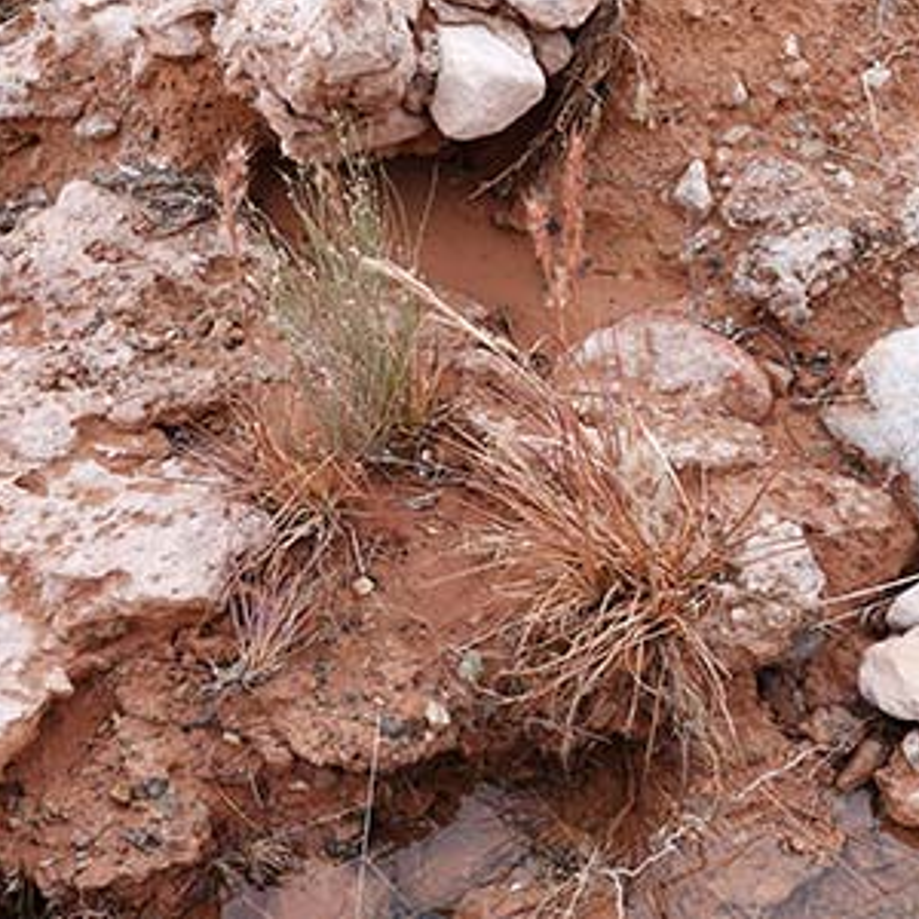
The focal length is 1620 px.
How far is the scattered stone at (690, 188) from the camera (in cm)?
294.9
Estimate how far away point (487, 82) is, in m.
2.775
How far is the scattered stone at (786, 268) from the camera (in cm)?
287.1
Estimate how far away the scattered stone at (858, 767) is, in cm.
254.5
